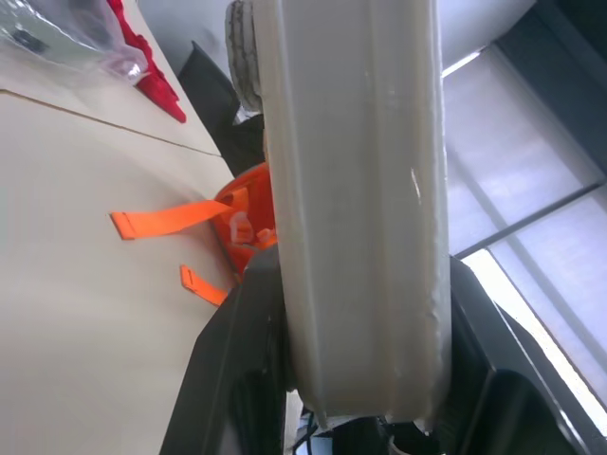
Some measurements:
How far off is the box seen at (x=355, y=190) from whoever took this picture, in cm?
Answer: ~5.8 cm.
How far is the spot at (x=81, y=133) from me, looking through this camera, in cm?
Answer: ~27.7 cm.
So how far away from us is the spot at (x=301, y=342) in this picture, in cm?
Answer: ~6.2 cm.
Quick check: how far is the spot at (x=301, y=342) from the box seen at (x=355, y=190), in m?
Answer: ~0.027 m.
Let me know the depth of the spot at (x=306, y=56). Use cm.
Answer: ~5.8 cm.
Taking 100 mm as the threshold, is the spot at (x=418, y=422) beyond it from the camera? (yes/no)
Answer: No.
